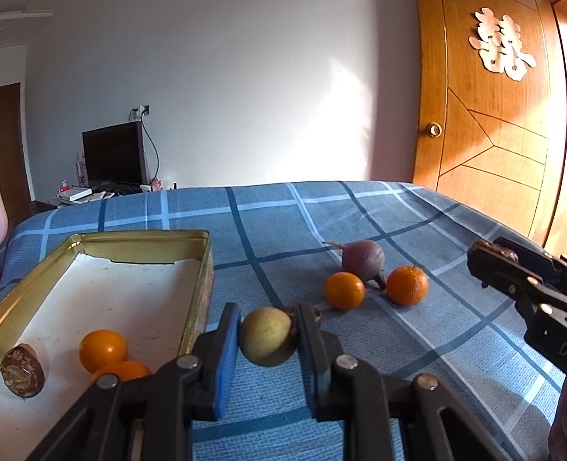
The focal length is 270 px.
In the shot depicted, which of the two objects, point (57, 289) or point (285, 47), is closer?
point (57, 289)

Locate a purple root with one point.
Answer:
(363, 257)

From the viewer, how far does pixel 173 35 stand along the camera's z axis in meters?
1.280

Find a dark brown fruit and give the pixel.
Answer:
[22, 370]

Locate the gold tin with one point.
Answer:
(144, 241)

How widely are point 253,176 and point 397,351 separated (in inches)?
53.65

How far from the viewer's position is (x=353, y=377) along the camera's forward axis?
6.8 cm

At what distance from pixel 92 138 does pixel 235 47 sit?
52.01 inches

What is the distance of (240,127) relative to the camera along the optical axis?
4.543 feet

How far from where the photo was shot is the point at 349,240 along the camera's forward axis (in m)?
0.385

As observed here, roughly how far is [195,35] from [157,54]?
33.3 centimetres

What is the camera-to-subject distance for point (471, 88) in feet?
2.604

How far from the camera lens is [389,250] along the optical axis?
365 mm

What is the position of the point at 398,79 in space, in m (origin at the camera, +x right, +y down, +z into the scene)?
(0.542, -0.703, 1.015)

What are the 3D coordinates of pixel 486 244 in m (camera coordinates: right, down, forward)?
(0.134, 0.007, 0.140)

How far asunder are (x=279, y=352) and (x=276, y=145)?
1.353 meters

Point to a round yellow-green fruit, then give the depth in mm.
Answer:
(265,337), 96 mm

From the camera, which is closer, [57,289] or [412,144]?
[57,289]

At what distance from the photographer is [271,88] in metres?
1.245

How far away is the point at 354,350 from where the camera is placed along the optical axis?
0.668ft

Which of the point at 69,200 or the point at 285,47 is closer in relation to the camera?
the point at 285,47
